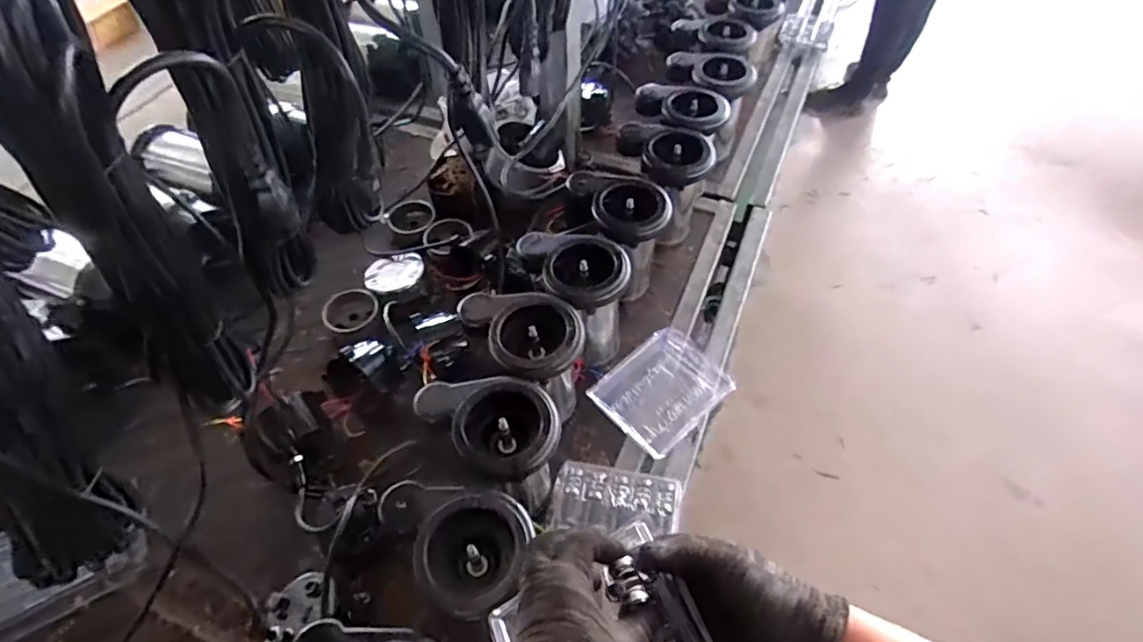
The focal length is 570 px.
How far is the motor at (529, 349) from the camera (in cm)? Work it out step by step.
Edge pixels: (456, 308), (577, 400)
Physical size: about 21.0 cm
Size in the image = sqrt((577 - 456)^2 + (400 - 308)^2) = 152 px
Depth = focal length * physical size / size in the image = 570 * 21.0 / 152 = 78.8 cm
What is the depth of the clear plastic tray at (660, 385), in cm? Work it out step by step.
Edge pixels: (619, 429), (700, 350)
Physical size: about 17.1 cm
Size in the image = sqrt((700 - 619)^2 + (429 - 350)^2) = 113 px
Depth = focal length * physical size / size in the image = 570 * 17.1 / 113 = 86.3 cm
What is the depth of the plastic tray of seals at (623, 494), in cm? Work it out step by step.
Edge pixels: (553, 492), (680, 512)
Physical size: about 17.1 cm
Size in the image = sqrt((680 - 553)^2 + (512 - 492)^2) = 129 px
Depth = focal length * physical size / size in the image = 570 * 17.1 / 129 = 75.6 cm
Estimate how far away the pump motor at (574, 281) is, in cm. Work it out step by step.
Edge pixels: (528, 233), (611, 362)
Physical size: about 23.1 cm
Size in the image = sqrt((611 - 528)^2 + (362 - 233)^2) = 153 px
Depth = focal length * physical size / size in the image = 570 * 23.1 / 153 = 86.1 cm
